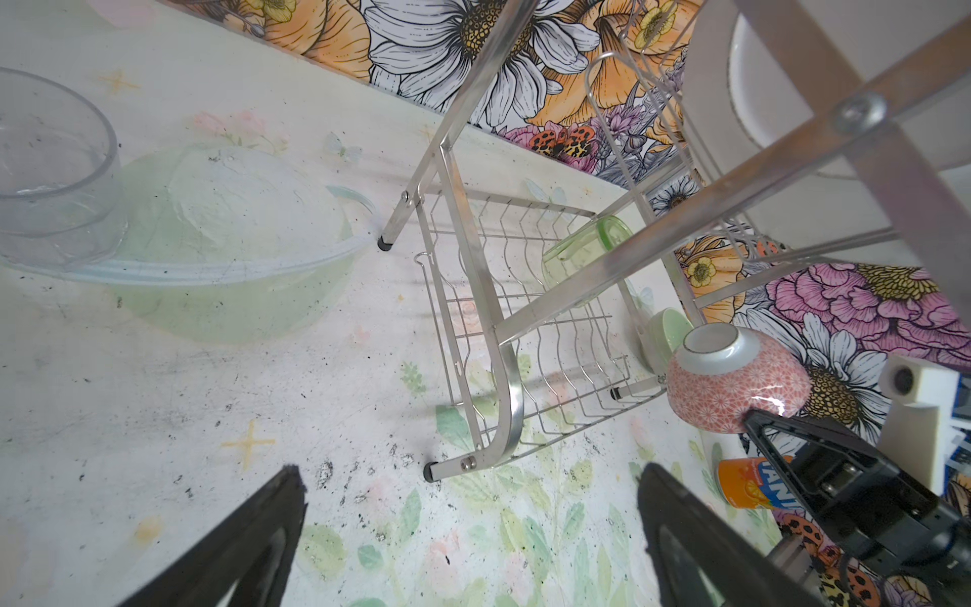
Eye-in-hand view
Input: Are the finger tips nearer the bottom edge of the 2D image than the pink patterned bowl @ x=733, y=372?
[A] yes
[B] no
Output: A
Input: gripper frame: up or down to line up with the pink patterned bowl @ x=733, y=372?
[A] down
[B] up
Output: A
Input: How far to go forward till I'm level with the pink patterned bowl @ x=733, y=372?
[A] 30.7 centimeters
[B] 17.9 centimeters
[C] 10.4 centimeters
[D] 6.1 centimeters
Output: B
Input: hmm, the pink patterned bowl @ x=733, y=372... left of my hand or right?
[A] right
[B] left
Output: A
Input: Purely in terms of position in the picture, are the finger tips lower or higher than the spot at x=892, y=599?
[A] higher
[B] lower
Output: A
